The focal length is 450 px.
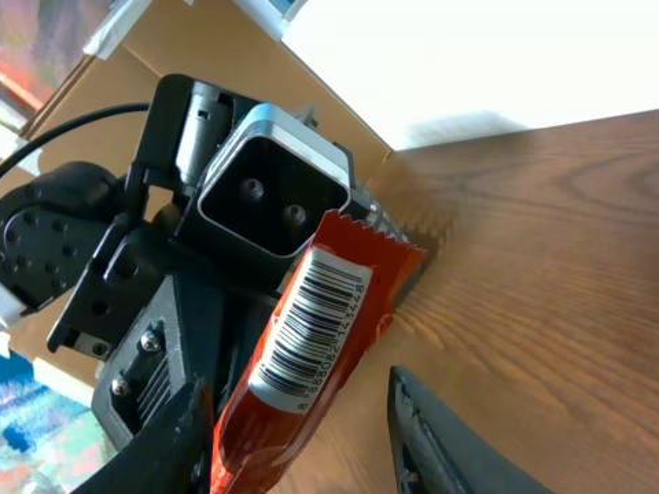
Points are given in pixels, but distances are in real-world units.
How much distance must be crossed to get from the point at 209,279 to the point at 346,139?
2.816 ft

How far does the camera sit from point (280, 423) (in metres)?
0.089

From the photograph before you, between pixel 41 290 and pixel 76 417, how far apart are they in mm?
780

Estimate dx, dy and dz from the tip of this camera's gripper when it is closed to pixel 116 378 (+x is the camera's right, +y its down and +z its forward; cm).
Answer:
(-6.6, 1.1, 5.5)

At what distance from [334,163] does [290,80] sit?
823 millimetres

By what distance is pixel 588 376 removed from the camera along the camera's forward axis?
385 mm

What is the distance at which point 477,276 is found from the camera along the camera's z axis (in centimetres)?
56.2

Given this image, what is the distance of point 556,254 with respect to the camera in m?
0.492

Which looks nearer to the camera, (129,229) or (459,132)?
(129,229)

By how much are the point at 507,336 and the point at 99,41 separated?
783mm

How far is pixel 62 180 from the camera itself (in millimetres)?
215

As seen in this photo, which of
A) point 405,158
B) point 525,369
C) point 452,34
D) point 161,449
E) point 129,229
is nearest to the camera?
point 161,449

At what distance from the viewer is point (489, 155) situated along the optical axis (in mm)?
717

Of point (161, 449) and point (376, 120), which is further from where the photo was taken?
point (376, 120)

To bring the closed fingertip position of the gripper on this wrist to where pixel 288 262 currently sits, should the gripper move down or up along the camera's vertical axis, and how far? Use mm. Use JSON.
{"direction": "up", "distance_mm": 28}

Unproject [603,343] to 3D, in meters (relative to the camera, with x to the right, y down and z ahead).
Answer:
(0.228, 0.081, 0.393)

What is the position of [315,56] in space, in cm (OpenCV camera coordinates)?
(-3.0, -38.2, 89.1)

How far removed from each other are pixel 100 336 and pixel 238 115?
119 millimetres

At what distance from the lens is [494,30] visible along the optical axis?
1.831 ft

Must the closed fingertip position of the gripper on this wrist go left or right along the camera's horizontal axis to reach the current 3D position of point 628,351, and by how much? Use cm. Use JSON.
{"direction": "right", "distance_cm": 24.5}

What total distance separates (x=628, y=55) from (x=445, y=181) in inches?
12.61

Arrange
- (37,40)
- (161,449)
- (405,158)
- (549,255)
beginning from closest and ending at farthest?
1. (161,449)
2. (549,255)
3. (37,40)
4. (405,158)

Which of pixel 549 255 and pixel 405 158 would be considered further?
pixel 405 158

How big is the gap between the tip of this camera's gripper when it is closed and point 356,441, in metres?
0.483

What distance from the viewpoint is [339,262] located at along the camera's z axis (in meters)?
0.082

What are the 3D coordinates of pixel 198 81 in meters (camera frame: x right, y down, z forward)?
(-0.066, -0.083, 0.218)

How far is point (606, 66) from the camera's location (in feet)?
1.658
